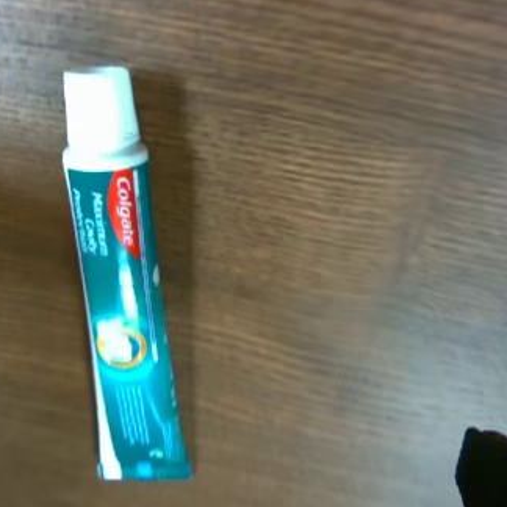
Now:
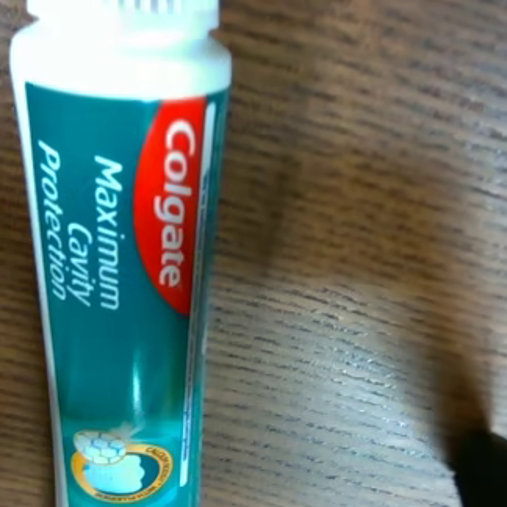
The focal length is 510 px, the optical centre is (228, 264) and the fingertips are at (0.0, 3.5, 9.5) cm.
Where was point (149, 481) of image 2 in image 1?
[135, 353]
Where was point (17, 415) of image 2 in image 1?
[75, 336]
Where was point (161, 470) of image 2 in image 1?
[141, 347]
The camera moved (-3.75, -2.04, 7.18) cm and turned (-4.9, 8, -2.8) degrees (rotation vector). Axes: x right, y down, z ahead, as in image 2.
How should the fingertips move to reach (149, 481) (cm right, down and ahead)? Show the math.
Match in image 1: (135, 353)
Lens distortion: small
With the camera's turn undone = (135, 353) rotated by (4.9, -8, 2.8) degrees = (57, 304)
Disparity in y = 304 - 481 = -177 px
Pixels from centre = 304 - 264 = 40 px
Depth = (focal length * move down - pixels from centre * move ahead) / disparity = (510 * (-2.04) - 40 * 7.18) / (-177) = (-1040.4 - 287.2) / (-177) = -1327.6 / (-177) = 7.5 cm
Right of the camera = (x - centre x) * depth / focal length = (149 - 228) * 7.5 / 510 = -1.2 cm
Down from the camera = (y - centre y) * depth / focal length = (481 - 264) * 7.5 / 510 = 3.2 cm
From the fingertips = (right, down, depth) - fingertips = (-1.2, 3.2, 7.5) - (0.0, 3.5, 9.5) = (-1.2, -0.3, -2.0) cm
Between the fingers? maybe
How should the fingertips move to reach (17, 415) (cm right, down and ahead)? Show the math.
Match in image 1: (75, 336)
Lens distortion: small
With the camera's turn undone = (75, 336) rotated by (4.9, -8, 2.8) degrees = (-7, 285)
Disparity in y = 285 - 415 = -130 px
Pixels from centre = 285 - 264 = 21 px
Depth = (focal length * move down - pixels from centre * move ahead) / disparity = (510 * (-2.04) - 21 * 7.18) / (-130) = (-1040.4 - 150.78) / (-130) = -1191.18 / (-130) = 9.2 cm
Right of the camera = (x - centre x) * depth / focal length = (17 - 228) * 9.2 / 510 = -3.8 cm
Down from the camera = (y - centre y) * depth / focal length = (415 - 264) * 9.2 / 510 = 2.7 cm
From the fingertips = (right, down, depth) - fingertips = (-3.8, 2.7, 9.2) - (0.0, 3.5, 9.5) = (-3.8, -0.8, -0.3) cm
Between the fingers? maybe
